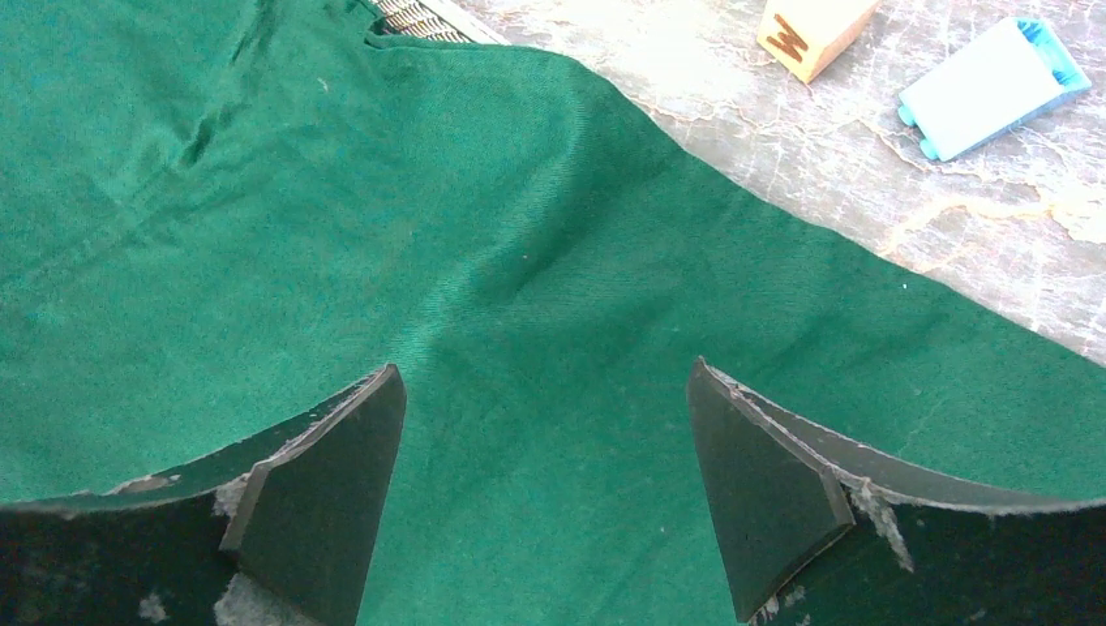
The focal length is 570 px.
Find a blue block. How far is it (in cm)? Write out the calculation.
Position in the image: (1011, 74)
Opposite edges: (965, 46), (1011, 128)
Size in pixels = √((1011 - 965)² + (128 - 46)²) = 94 px
Physical size ≈ 3.4 cm
Distance from the camera = focal length · physical size / size in pixels = 570 · 3.4 / 94 = 20.6 cm
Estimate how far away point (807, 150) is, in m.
0.234
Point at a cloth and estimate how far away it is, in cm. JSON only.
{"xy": [312, 202], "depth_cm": 24.9}
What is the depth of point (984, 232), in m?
0.219
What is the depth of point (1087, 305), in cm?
21.0
